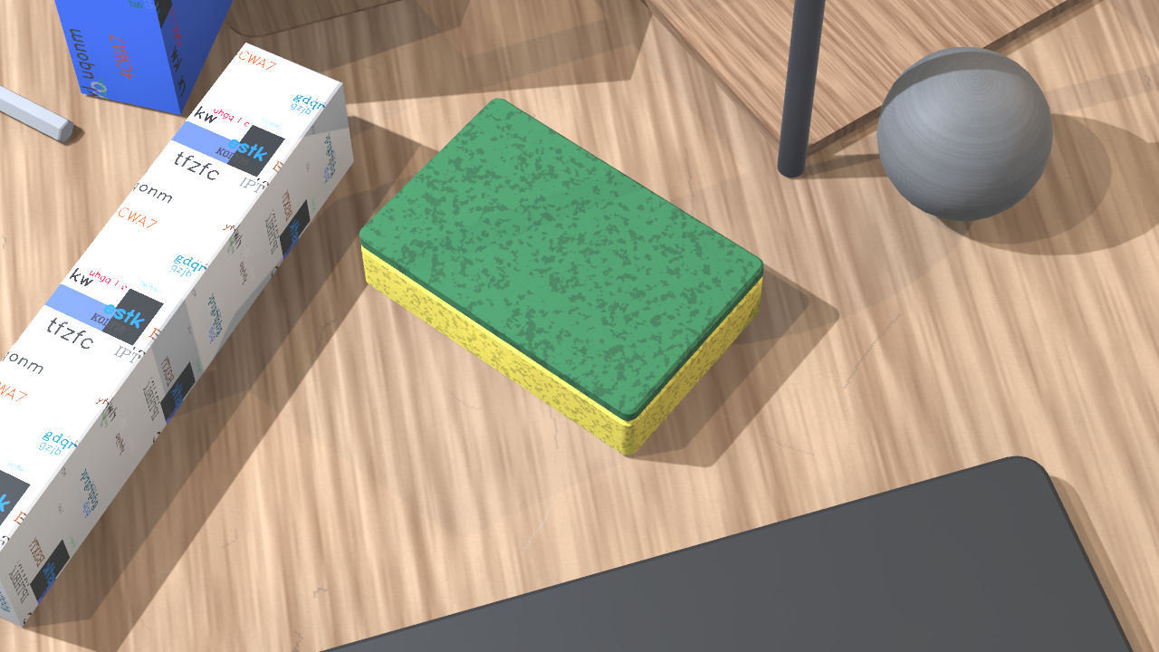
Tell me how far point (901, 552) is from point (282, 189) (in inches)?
8.93

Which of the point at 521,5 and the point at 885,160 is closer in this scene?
the point at 885,160

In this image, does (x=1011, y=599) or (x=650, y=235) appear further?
(x=650, y=235)

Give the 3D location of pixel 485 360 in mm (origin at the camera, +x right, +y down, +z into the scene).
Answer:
(-30, 11, 769)

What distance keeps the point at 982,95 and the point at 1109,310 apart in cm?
8.4

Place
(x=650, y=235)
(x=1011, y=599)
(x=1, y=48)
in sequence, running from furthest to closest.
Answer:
(x=1, y=48) > (x=650, y=235) > (x=1011, y=599)

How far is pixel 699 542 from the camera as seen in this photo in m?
0.737

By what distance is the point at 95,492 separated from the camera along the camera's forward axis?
0.731 metres

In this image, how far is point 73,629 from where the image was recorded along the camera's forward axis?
0.722 meters

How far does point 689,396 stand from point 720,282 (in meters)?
0.038

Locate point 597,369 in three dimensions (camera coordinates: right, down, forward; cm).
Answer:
(0.5, 1.3, 73.8)

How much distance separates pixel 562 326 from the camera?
2.448ft

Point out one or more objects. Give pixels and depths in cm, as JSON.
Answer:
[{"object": "ball", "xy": [964, 133], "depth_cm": 75.7}]

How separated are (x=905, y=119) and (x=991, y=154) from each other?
0.030 metres

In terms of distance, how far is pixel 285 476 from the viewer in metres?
0.750

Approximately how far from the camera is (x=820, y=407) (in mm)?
762

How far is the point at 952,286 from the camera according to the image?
0.787 meters

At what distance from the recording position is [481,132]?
30.99 inches
